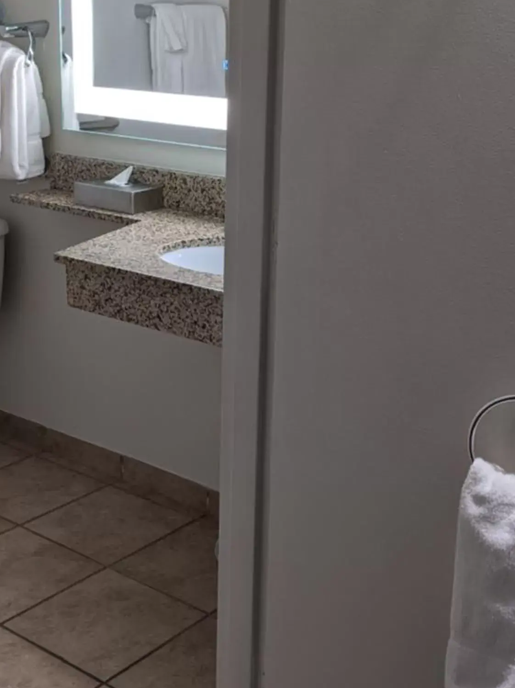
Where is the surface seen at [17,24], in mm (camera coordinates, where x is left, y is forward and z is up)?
(672, 2984, 895)

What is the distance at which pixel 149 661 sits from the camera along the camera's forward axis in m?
2.38

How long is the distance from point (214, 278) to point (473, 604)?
91 centimetres

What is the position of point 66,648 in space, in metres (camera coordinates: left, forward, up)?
(0.42, 2.43, -0.67)

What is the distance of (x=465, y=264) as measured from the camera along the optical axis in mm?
1496

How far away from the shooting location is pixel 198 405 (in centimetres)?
293

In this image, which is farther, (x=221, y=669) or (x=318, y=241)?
(x=221, y=669)

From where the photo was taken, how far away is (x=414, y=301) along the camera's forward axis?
5.12ft

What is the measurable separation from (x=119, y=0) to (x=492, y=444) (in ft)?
5.88

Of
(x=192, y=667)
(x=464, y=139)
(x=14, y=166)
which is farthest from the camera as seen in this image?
(x=14, y=166)

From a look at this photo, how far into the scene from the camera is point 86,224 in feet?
9.81

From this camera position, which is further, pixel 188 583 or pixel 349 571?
pixel 188 583

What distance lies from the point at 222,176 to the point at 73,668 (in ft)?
3.97

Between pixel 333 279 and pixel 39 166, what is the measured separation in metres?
1.60

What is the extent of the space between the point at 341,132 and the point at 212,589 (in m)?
1.42

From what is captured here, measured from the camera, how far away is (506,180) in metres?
1.43

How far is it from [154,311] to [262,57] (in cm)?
68

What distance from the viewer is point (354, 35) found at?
5.02ft

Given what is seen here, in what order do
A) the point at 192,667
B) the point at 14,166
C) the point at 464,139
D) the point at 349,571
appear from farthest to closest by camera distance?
the point at 14,166 → the point at 192,667 → the point at 349,571 → the point at 464,139

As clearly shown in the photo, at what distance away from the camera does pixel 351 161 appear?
62.3 inches

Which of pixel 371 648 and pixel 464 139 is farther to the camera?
pixel 371 648

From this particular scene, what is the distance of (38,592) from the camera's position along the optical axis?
264cm

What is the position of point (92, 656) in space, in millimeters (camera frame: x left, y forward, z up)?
(361, 2396, -677)
